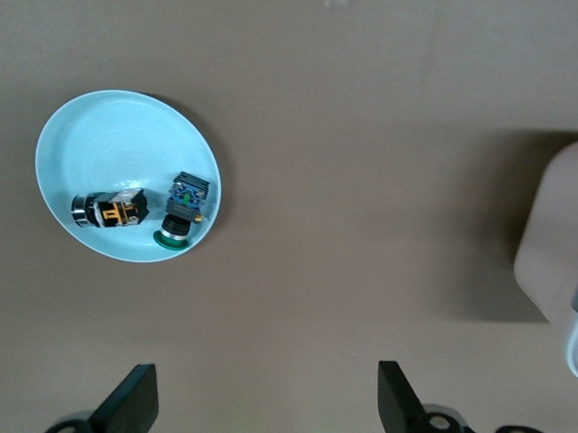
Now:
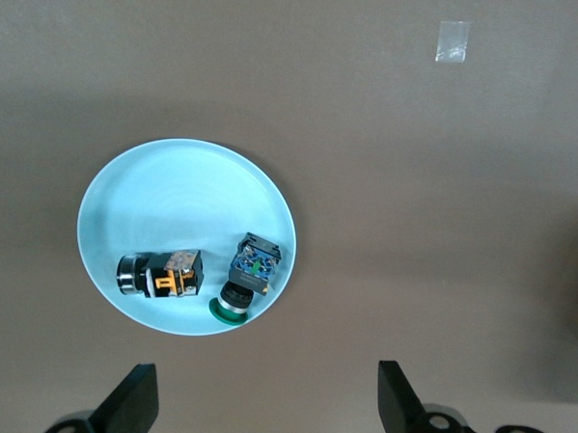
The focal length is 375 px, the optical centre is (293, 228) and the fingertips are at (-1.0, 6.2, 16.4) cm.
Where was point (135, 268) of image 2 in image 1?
[85, 203]
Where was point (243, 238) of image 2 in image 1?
[176, 176]
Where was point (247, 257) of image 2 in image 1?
[178, 190]
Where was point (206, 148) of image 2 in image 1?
[136, 98]
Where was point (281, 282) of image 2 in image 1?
[213, 212]
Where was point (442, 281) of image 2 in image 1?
[361, 210]
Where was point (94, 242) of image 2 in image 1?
[53, 184]
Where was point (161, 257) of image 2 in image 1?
[109, 195]
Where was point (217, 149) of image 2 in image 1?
[144, 99]
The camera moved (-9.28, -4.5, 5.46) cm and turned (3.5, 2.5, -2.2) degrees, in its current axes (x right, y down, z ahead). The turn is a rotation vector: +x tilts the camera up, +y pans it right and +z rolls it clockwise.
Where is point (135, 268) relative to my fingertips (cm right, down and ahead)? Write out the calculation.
Match in image 1: (85, 203)
Lens distortion: small
With the camera's turn undone = (85, 203) rotated by (-3.5, -2.5, 2.2) degrees = (64, 217)
Parallax in x = 64 − 135 = -71 px
Pixels from centre = 64 − 293 = -229 px
Depth = (focal length × move right − pixels from centre × move ahead) / parallax = (375 × (-9.28) − (-229) × 5.46) / (-71) = (-3480 − (-1250.34)) / (-71) = -2229.66 / (-71) = 31.4 cm
Right of the camera = (x − centre x) × depth / focal length = (135 − 293) × 31.4 / 375 = -13.2 cm
Down from the camera = (y − centre y) × depth / focal length = (268 − 228) × 31.4 / 375 = 3.3 cm
From the fingertips = (right, down, depth) − fingertips = (-13.2, 3.3, 31.4) − (-1.0, 6.2, 16.4) = (-12.2, -2.9, 15.0) cm
Between the fingers? no
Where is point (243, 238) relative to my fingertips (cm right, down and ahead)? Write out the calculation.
Match in image 1: (176, 176)
Lens distortion: small
With the camera's turn undone = (176, 176) rotated by (-3.5, -2.5, 2.2) degrees = (160, 194)
Parallax in x = 160 − 243 = -83 px
Pixels from centre = 160 − 293 = -133 px
Depth = (focal length × move right − pixels from centre × move ahead) / parallax = (375 × (-9.28) − (-133) × 5.46) / (-83) = (-3480 − (-726.18)) / (-83) = -2753.82 / (-83) = 33.2 cm
Right of the camera = (x − centre x) × depth / focal length = (243 − 293) × 33.2 / 375 = -4.4 cm
Down from the camera = (y − centre y) × depth / focal length = (238 − 228) × 33.2 / 375 = 0.9 cm
From the fingertips = (right, down, depth) − fingertips = (-4.4, 0.9, 33.2) − (-1.0, 6.2, 16.4) = (-3.4, -5.3, 16.8) cm
Between the fingers? no
